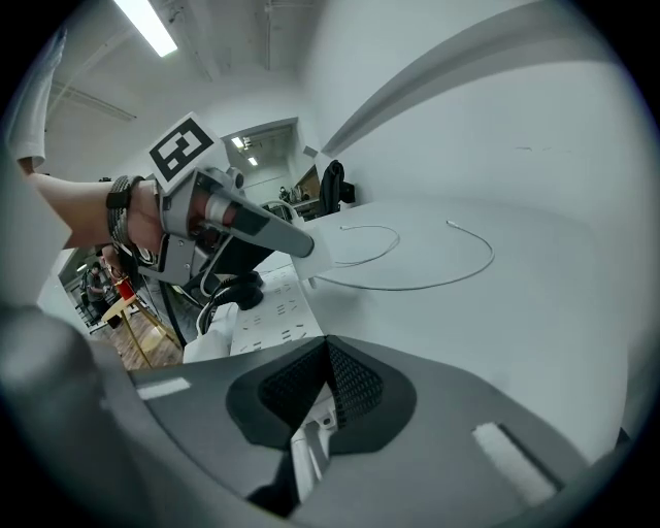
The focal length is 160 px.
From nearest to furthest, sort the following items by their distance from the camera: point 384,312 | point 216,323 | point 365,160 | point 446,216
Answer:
point 384,312
point 216,323
point 446,216
point 365,160

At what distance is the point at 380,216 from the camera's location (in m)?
0.567

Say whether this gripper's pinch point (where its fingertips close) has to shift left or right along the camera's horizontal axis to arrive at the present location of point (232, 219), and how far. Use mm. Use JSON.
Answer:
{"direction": "left", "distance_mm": 77}

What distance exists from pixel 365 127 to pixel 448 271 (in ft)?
5.423

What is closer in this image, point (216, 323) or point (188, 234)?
point (188, 234)

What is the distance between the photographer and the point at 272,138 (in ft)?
12.394

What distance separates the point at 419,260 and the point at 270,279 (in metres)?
0.254

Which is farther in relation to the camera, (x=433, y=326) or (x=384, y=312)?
(x=384, y=312)

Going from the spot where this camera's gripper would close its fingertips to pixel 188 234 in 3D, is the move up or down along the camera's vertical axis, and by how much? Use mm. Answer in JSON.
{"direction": "up", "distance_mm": 78}

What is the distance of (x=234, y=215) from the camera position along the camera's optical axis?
11.7 centimetres

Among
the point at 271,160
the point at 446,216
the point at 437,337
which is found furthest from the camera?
the point at 271,160

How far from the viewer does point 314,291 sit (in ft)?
0.768

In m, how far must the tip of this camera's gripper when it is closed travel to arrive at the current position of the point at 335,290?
0.120

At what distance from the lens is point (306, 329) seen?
0.134 m

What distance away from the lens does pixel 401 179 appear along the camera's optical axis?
109.3 centimetres

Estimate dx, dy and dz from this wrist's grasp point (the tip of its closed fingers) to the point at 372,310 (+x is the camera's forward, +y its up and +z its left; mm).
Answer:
(64, -4, -55)

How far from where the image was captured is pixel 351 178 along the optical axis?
1875 mm

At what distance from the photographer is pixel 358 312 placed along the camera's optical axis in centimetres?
17.4

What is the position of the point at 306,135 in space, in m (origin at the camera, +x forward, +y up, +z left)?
(1.999, 1.958, 0.373)

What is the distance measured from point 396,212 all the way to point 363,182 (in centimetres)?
130.2

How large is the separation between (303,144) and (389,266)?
2.725 m

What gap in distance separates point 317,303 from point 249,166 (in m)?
5.392

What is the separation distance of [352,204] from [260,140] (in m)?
4.033

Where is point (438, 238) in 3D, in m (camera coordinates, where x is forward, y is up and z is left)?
(0.289, 0.049, -0.229)

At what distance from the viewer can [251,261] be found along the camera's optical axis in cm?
18.0

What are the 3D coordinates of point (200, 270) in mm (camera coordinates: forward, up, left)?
(130, -9, 132)
